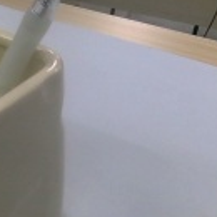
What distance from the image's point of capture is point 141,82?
0.349m

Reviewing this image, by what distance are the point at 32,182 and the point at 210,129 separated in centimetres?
18.0

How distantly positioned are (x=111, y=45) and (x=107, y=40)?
0.012 m

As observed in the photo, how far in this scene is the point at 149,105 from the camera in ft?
1.046

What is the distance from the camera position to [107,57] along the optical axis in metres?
0.383

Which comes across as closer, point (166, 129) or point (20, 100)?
point (20, 100)

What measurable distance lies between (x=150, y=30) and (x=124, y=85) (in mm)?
173

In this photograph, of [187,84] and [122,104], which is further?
[187,84]

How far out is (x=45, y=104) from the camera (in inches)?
5.75

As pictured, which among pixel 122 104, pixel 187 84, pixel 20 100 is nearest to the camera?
pixel 20 100

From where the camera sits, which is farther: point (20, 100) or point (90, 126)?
point (90, 126)

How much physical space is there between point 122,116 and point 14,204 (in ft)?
0.540

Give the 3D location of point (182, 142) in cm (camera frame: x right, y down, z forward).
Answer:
(5.3, 2.6, 28.3)

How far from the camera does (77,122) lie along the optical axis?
29.3cm

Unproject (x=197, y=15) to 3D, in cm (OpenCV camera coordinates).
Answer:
(32.4, -34.5, 149.8)

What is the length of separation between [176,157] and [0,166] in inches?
6.38

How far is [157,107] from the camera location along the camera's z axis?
31.8 centimetres

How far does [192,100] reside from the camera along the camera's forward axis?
0.330 m

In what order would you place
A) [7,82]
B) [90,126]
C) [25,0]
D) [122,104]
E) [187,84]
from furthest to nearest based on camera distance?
[25,0]
[187,84]
[122,104]
[90,126]
[7,82]

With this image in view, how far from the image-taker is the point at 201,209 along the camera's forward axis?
0.233 m

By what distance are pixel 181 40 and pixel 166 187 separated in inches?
10.61

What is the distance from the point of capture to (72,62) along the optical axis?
371 millimetres

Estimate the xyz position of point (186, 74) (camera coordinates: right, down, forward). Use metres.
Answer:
(0.070, -0.031, 0.365)
